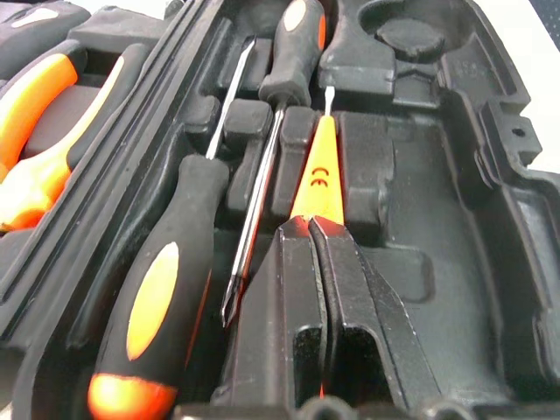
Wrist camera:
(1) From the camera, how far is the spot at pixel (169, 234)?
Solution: About 10 cm from the camera.
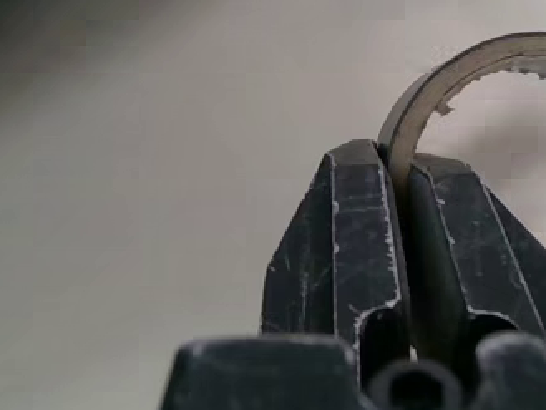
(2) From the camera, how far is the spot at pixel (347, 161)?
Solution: About 9 cm from the camera.
